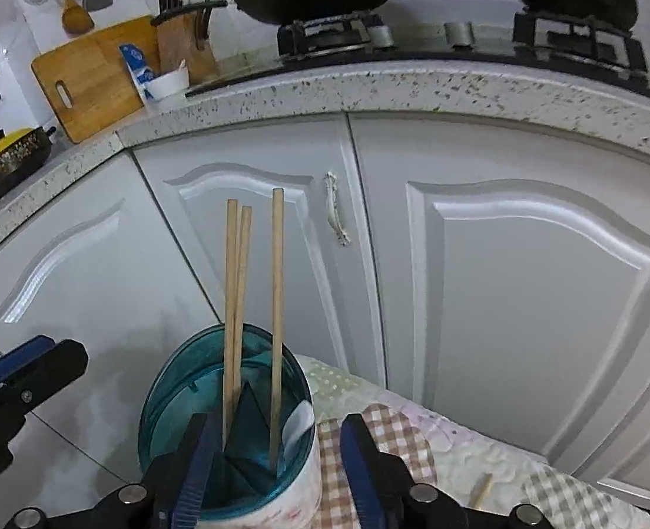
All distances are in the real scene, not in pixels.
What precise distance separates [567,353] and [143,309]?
760 mm

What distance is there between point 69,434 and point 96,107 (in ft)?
2.583

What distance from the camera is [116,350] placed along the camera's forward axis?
2.075ft

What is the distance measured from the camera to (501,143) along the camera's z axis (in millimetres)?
309

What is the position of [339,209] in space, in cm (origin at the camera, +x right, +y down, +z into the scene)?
(2.0, -7.2, 46.7)

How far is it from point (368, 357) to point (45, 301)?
594mm

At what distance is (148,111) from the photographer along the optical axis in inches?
23.52

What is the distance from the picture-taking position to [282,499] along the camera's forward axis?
171mm

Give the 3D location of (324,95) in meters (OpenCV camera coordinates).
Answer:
(0.005, -0.176, 0.348)

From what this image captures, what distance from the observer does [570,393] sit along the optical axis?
425 mm

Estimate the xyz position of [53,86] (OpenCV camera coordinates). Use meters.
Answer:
(-0.620, -0.481, 0.627)

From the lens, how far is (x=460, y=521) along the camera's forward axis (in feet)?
0.203

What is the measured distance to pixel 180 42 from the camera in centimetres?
75.7

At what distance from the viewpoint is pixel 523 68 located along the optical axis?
0.274 meters

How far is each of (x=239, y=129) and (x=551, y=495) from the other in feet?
1.736

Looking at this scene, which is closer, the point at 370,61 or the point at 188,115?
the point at 370,61

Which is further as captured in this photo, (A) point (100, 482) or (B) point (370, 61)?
(A) point (100, 482)

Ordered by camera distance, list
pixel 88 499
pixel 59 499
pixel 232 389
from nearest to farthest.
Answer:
pixel 232 389, pixel 59 499, pixel 88 499

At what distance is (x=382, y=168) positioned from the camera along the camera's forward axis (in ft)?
1.320

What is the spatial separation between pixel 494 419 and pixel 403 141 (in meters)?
0.487

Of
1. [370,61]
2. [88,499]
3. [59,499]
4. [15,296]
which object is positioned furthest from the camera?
[88,499]

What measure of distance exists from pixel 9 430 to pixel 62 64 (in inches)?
37.40

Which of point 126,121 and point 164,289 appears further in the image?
point 164,289
